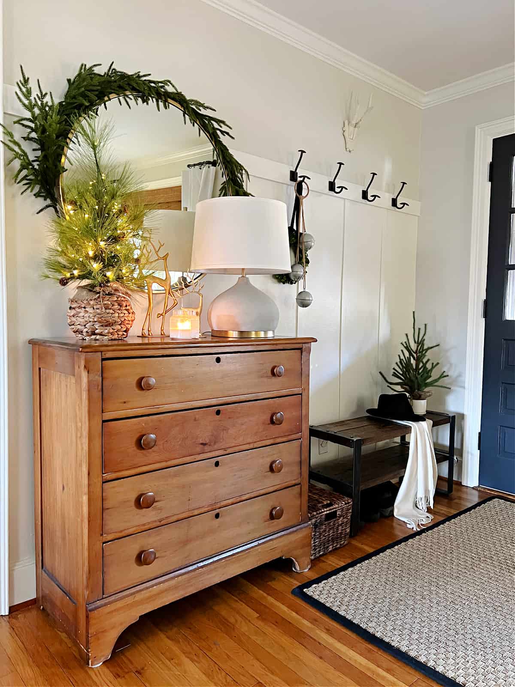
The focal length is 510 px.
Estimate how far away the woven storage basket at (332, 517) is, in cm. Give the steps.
Edges: (316, 485), (314, 559)
Real size ≈ 34.6 cm
Size in the image = √((316 - 314)² + (559 - 485)²) = 74 px
Distance from the camera = focal length · real size / size in the image = 510 · 34.6 / 74 = 238.5 cm
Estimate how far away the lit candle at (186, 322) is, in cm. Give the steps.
Edges: (184, 308), (184, 340)
Real size ≈ 12.0 cm
Size in the image = 340 - 308 = 32 px
Distance from the camera = focal length · real size / size in the image = 510 · 12.0 / 32 = 191.2 cm
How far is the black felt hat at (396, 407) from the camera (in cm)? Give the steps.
Edges: (366, 412), (423, 416)
Real size ≈ 33.9 cm
Size in the image = √((423 - 366)² + (416 - 412)²) = 57 px
Distance from the camera = focal length · real size / size in the image = 510 · 33.9 / 57 = 303.3 cm
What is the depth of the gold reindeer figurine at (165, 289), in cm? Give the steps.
Edges: (159, 242), (153, 337)
Real size ≈ 37.5 cm
Size in the image = √((159 - 153)² + (337 - 242)²) = 95 px
Distance from the camera = focal length · real size / size in the image = 510 · 37.5 / 95 = 201.3 cm
